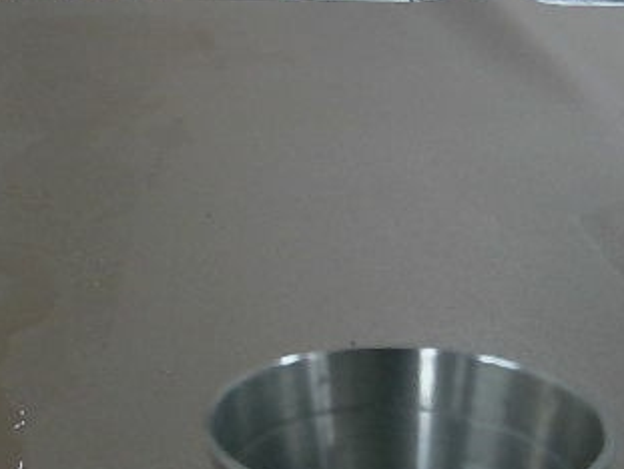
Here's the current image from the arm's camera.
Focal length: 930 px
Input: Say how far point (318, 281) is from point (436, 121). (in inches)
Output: about 6 in
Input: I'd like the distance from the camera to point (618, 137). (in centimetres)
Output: about 51 cm
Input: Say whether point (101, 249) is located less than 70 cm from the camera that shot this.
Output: yes
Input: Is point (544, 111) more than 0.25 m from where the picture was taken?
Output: yes
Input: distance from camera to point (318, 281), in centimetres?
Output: about 37 cm
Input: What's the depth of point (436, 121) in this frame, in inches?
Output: about 19 in
